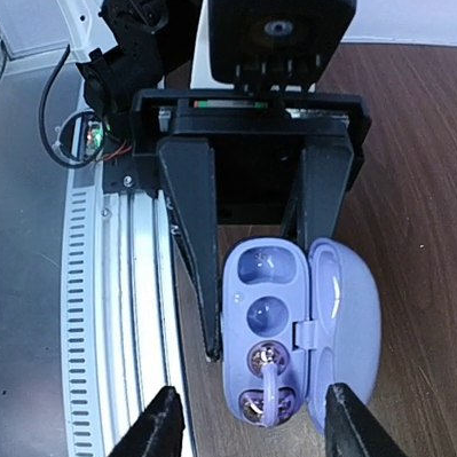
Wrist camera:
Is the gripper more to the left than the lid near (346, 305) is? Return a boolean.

true

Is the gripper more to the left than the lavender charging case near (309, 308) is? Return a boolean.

true

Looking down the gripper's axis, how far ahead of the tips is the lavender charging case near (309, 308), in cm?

3.2

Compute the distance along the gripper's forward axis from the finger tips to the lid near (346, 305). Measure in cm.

1.9

